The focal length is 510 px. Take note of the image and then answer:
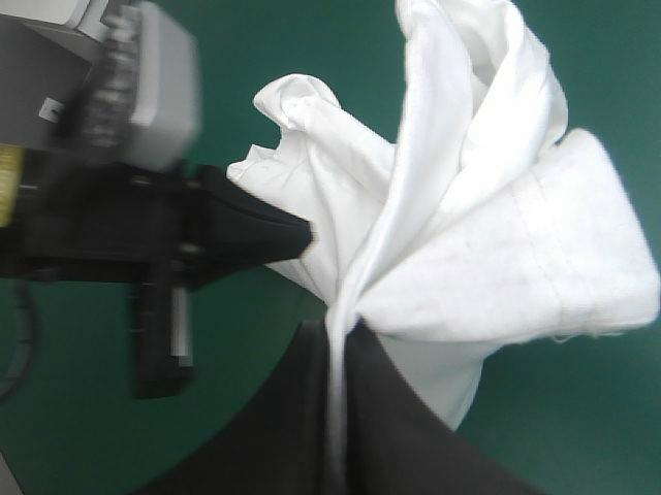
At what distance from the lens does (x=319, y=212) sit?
1.316 feet

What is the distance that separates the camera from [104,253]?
0.690 feet

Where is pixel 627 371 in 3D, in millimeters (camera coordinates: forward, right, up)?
(286, 166, -82)

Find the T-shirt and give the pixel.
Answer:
(496, 257)

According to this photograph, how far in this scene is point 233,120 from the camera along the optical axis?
1.757 ft

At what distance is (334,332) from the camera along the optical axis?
110 mm

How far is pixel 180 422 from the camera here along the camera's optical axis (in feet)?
1.486

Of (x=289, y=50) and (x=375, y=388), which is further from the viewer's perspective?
(x=289, y=50)

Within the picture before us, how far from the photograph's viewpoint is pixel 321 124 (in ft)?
1.323

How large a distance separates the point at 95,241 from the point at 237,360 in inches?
9.99

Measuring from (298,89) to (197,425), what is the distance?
0.982 feet

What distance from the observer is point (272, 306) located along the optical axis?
0.435m

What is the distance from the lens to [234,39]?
0.573m

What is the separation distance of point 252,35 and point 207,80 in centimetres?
7.3

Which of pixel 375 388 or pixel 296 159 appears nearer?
pixel 375 388

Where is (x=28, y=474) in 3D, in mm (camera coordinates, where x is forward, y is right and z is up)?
(544, -319, -267)

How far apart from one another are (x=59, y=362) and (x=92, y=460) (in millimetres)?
127

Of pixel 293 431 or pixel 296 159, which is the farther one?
pixel 296 159
